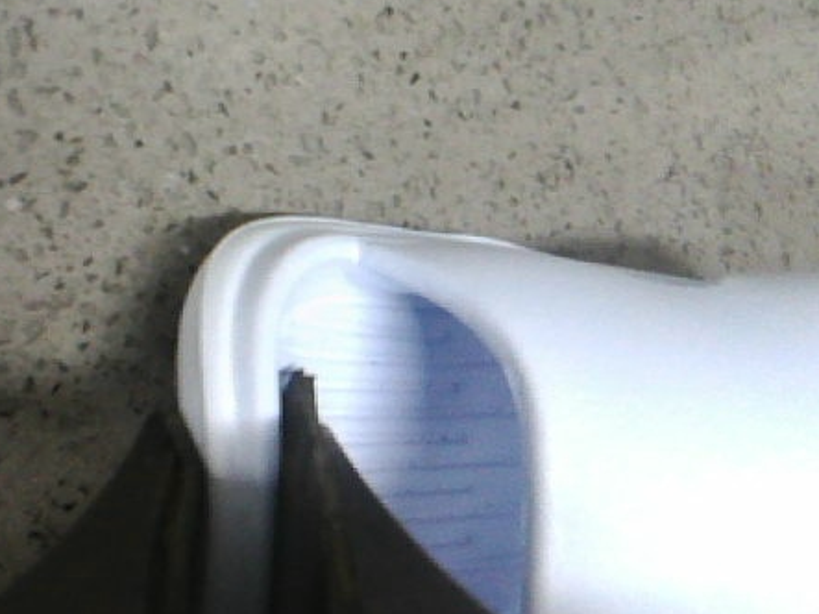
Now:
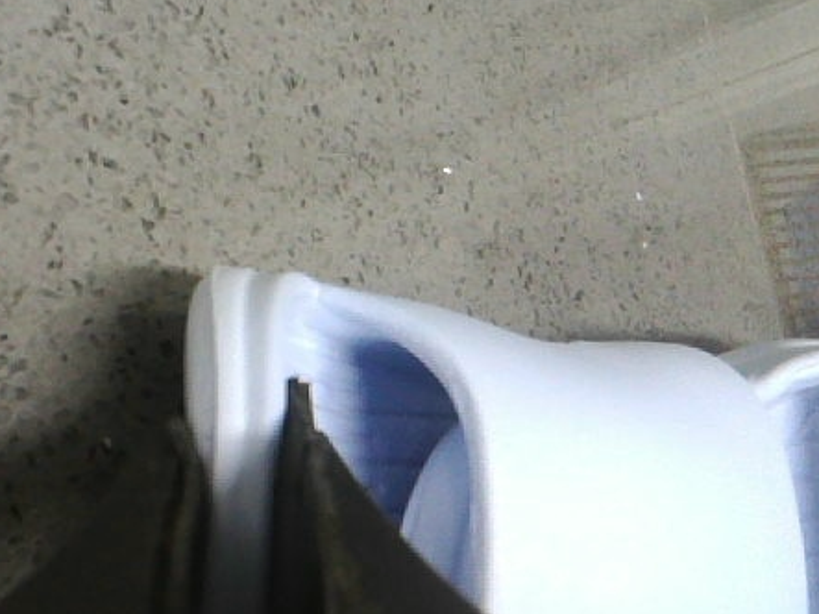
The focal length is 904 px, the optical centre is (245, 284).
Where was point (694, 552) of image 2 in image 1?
out of view
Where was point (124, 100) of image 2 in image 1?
[708, 225]
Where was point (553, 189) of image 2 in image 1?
out of view
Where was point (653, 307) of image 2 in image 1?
out of view
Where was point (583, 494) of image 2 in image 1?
out of view
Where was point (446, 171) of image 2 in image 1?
out of view
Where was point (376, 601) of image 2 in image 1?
on the gripper
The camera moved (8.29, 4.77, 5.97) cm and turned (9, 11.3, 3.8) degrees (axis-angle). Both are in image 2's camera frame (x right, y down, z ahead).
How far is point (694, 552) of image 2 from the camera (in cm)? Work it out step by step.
In image 1: out of view, so can't triangulate
Estimated depth ≈ 16.5 cm
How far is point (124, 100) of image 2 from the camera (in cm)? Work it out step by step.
In image 1: (708, 225)
Lens distortion: small
With the camera's turn undone = (708, 225) rotated by (-9, -11.3, -3.8) degrees = (501, 344)
Shift in x = 501 - 124 = 377 px
Pixels from centre = 501 - 245 = 256 px
Depth = (focal length · move right - pixels from centre · move ahead) / shift = (904 · 8.29 - 256 · 5.97) / 377 = (7494.16 - 1528.32) / 377 = 5965.84 / 377 = 15.8 cm
